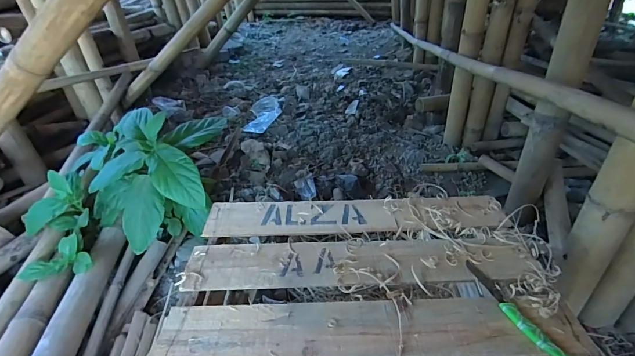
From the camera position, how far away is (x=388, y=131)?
1674mm

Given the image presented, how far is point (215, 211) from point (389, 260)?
0.358 metres

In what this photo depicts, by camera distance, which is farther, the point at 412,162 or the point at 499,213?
the point at 412,162

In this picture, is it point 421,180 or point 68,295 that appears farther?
point 421,180

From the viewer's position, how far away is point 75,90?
1525 millimetres

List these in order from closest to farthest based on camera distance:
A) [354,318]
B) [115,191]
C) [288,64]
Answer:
[354,318] → [115,191] → [288,64]

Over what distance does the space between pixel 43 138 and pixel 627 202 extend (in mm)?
1928

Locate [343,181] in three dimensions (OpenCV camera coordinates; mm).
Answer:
(108, 16, 1377)

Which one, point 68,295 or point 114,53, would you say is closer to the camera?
point 68,295

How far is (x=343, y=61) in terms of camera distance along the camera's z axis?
8.420ft

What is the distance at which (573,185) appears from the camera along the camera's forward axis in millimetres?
1216

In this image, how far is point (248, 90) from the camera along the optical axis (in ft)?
6.853

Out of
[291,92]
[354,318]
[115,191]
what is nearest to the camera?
[354,318]

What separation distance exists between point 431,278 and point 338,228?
0.623 ft

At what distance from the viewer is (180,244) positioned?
42.76 inches

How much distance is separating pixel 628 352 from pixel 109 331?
3.996ft

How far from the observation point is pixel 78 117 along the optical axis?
1.703 m

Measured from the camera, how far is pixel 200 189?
918 millimetres

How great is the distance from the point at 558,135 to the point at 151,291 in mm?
1299

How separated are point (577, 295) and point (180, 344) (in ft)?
2.638

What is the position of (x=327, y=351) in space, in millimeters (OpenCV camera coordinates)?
(13, 232, 444)

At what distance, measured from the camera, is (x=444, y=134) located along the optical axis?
5.227ft

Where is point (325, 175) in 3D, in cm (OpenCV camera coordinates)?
(3.5, -1.1, 144.0)
